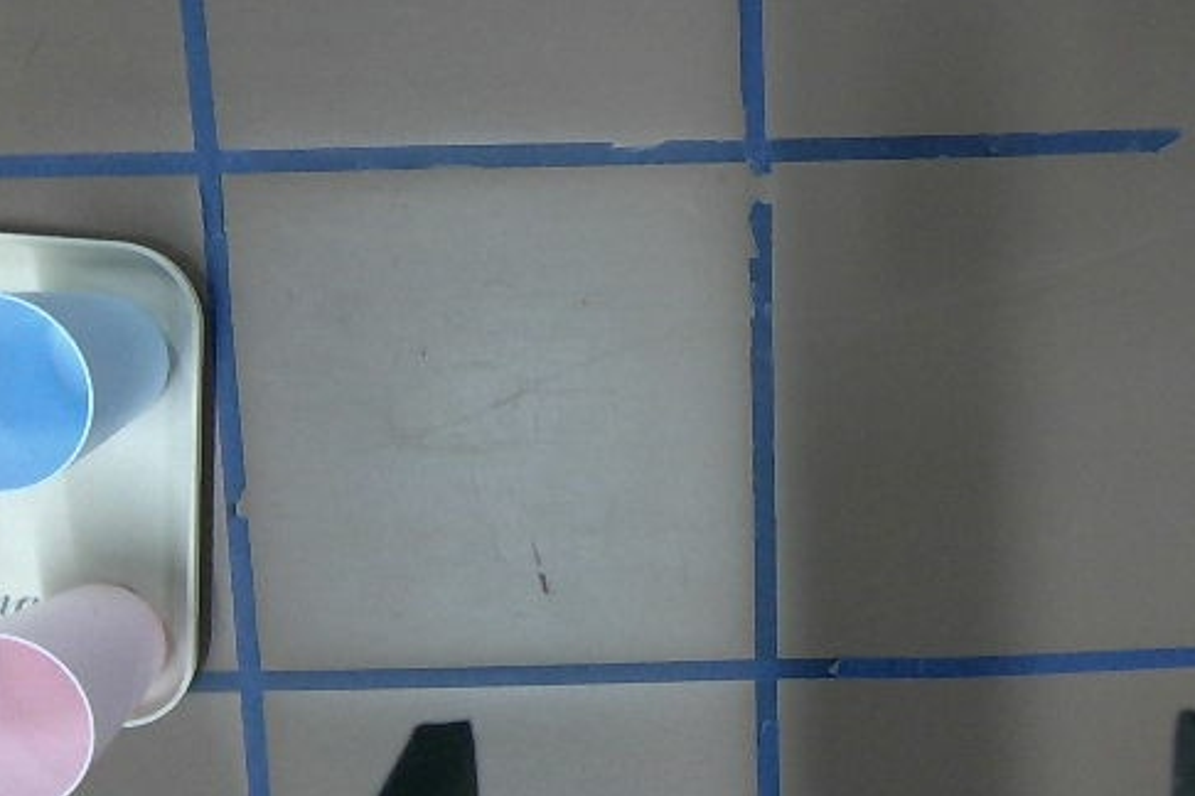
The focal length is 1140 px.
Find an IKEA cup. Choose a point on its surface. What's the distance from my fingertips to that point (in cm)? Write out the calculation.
Where the fingertips would meet: at (818, 739), depth ≈ 16.0 cm
IKEA cup: at (43, 374), depth ≈ 49.5 cm
Ahead = object depth − fingertip depth = 49.5 − 16.0 = 33.5 cm
Right of the fingertips ≈ -31.1 cm
Down from the fingertips ≈ -3.9 cm
Total distance = √(ahead² + right² + down²) = √(33.5² + (-31.1)² + (-3.9)²) = 45.9 cm
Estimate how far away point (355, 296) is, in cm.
50.9
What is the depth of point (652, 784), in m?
0.545
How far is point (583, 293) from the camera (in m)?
0.509
